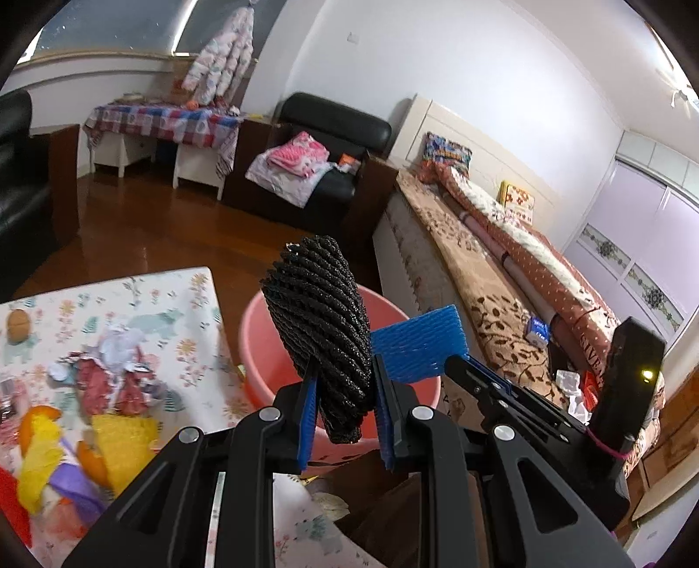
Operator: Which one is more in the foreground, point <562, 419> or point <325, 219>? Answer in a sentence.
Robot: Point <562, 419> is closer to the camera.
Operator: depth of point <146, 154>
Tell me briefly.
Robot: Approximately 1443 mm.
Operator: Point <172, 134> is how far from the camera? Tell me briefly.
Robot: About 1124 mm.
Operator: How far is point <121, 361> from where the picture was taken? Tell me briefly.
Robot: About 156 mm.
